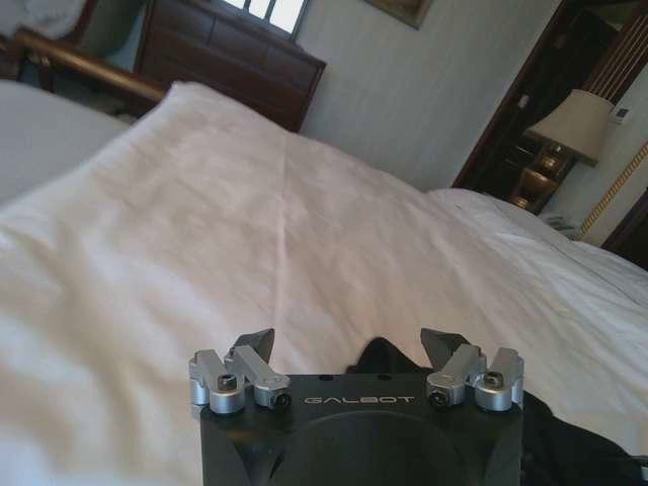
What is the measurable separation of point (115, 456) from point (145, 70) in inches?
112.12

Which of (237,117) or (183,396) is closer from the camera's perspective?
(183,396)

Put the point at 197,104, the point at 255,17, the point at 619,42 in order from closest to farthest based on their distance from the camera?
the point at 197,104
the point at 619,42
the point at 255,17

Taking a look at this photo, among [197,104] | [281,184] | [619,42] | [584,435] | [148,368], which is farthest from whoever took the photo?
[619,42]

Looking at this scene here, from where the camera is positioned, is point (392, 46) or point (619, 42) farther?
point (392, 46)

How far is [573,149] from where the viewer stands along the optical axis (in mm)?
2142

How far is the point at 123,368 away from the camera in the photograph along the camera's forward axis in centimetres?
28.8

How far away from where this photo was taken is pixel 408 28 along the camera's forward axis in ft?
10.081

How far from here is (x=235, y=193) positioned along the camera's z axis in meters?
0.656

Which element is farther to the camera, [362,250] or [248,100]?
[248,100]

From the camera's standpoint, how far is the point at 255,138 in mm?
1018

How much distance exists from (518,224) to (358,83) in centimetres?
225.5

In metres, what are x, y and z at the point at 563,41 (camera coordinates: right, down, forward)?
(1.833, -1.595, 3.052)

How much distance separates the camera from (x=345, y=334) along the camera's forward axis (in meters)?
0.441

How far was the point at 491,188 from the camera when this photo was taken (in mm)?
3555

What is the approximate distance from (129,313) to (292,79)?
8.693 ft

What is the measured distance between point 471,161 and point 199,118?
9.835 ft

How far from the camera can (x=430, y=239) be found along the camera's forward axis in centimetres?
92.6

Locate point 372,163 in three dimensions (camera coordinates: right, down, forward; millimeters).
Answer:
(411, -745, 3525)

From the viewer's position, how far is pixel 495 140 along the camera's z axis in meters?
3.400

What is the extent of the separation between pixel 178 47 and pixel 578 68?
9.672 ft

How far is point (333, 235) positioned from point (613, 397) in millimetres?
507

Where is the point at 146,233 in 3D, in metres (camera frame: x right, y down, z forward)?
(-0.201, -0.016, 0.449)
